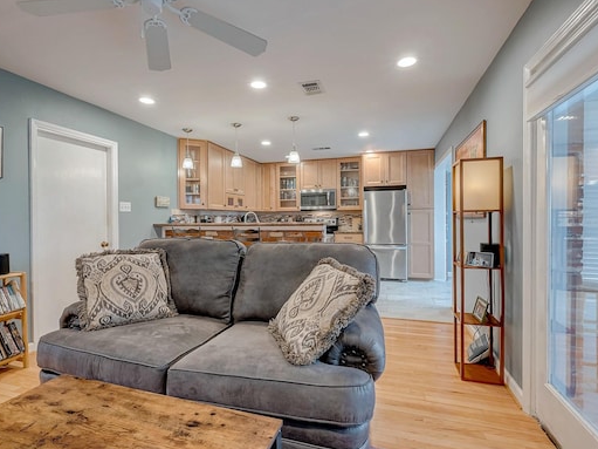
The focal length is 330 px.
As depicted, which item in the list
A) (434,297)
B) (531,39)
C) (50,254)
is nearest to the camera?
(531,39)

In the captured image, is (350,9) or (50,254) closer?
(350,9)

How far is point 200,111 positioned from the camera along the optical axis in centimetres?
366

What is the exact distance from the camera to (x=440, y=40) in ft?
7.62

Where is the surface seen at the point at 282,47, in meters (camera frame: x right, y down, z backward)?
(-0.12, -1.25, -2.33)

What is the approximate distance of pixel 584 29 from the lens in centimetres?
139

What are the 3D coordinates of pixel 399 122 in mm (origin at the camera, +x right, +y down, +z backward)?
(1272, -1298, -4285)

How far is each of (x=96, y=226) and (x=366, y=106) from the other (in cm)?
320

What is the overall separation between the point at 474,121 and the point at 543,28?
145 cm

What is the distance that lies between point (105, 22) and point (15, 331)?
2.37 metres

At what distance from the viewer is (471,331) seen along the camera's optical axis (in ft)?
10.9

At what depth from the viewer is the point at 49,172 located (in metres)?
2.99

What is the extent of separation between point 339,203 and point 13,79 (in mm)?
4962

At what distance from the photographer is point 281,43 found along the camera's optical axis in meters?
2.29

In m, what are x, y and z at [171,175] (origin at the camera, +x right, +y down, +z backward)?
(-1.82, -0.70, -4.62)

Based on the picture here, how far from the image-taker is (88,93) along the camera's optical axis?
3.06 metres

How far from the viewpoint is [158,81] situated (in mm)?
2835

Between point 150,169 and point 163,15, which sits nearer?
point 163,15

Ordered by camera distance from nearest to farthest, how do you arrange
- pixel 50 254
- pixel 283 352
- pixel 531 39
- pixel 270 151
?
pixel 283 352
pixel 531 39
pixel 50 254
pixel 270 151

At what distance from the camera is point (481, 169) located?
230 cm

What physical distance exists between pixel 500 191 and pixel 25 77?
3.82m

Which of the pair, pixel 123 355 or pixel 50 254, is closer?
pixel 123 355

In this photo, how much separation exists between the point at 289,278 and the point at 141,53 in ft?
6.40
